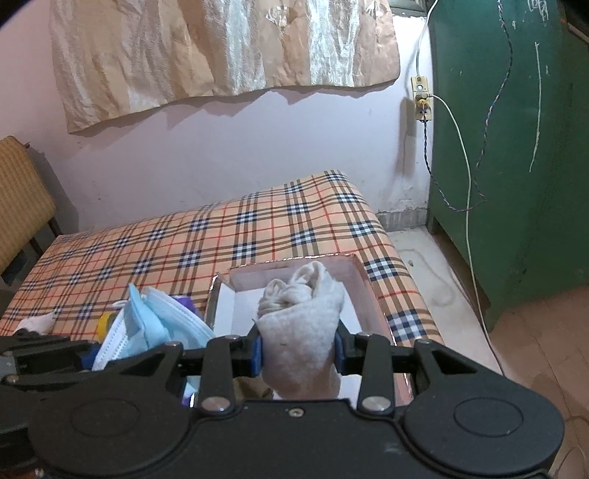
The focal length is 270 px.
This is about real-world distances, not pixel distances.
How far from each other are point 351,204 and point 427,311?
0.26 metres

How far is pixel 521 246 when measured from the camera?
0.51 meters

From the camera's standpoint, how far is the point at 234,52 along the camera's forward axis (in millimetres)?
680

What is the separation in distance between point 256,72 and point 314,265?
0.86 m

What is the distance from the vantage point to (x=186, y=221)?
53.7 centimetres

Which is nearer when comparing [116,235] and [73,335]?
[73,335]

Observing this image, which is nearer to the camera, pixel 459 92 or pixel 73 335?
pixel 73 335

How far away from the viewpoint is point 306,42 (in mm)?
685

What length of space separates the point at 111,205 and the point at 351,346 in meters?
1.29

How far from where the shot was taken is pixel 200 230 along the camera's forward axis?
1.657 feet

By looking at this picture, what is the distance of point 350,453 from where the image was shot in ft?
0.14

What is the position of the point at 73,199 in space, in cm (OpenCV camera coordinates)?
(-107.9, -28.0, 96.7)

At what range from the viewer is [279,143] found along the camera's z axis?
36.72 inches

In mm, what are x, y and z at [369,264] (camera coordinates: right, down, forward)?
(102, 9, 377)

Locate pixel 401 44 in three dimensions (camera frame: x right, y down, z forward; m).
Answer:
(0.372, -0.756, 0.693)

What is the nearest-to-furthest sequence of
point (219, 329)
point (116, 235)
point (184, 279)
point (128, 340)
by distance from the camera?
point (128, 340)
point (219, 329)
point (184, 279)
point (116, 235)

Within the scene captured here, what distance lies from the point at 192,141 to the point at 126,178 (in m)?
0.34

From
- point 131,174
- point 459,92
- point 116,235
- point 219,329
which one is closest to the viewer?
point 219,329

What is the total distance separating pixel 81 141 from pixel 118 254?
2.625ft

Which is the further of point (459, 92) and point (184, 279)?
point (459, 92)

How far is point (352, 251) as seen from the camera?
1.327 ft

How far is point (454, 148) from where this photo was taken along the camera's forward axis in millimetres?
754

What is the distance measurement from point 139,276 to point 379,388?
0.47m
